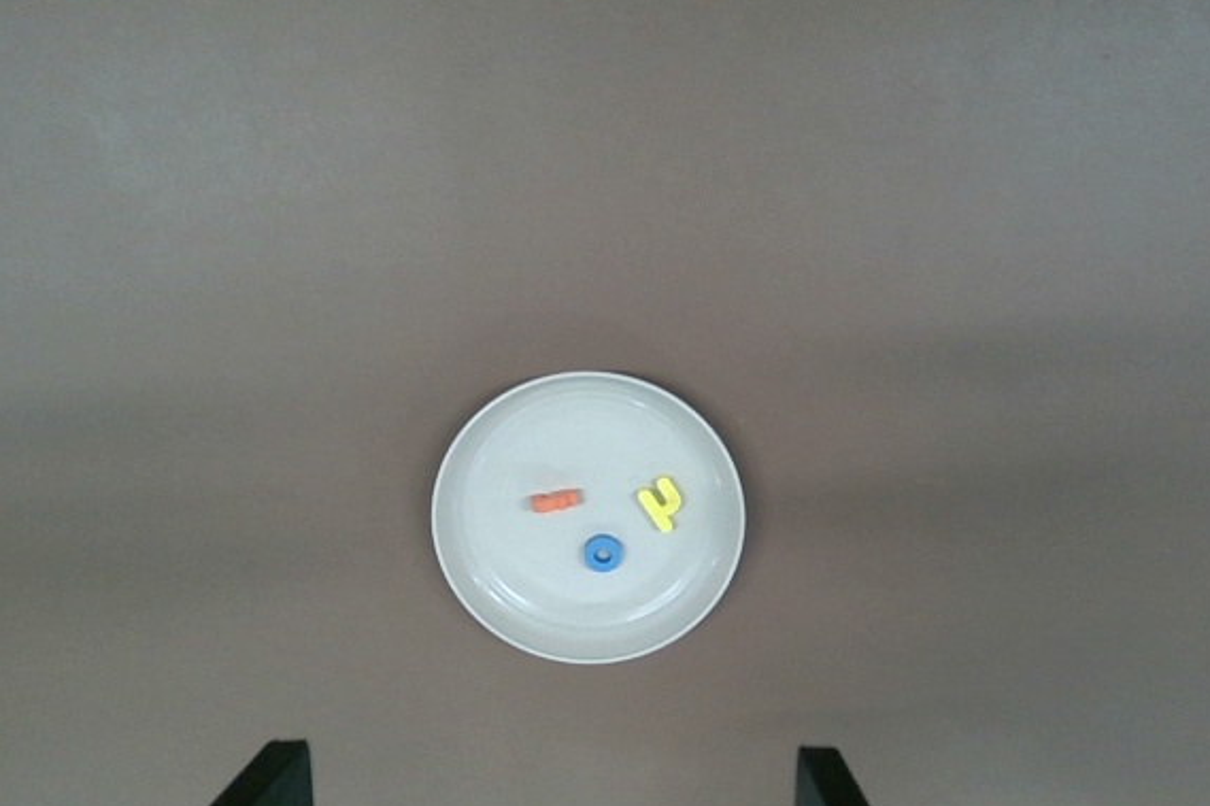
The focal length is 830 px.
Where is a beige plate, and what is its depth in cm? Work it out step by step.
Position in the image: (536, 592)
Opposite edges: (430, 517), (745, 517)
Apparent span = 745 − 430 = 315 px
Physical span ≈ 20.0 cm
Depth = focal length × physical span / apparent span = 830 × 20.0 / 315 = 52.7 cm
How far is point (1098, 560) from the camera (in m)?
0.549
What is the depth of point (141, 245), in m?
0.498
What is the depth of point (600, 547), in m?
0.546
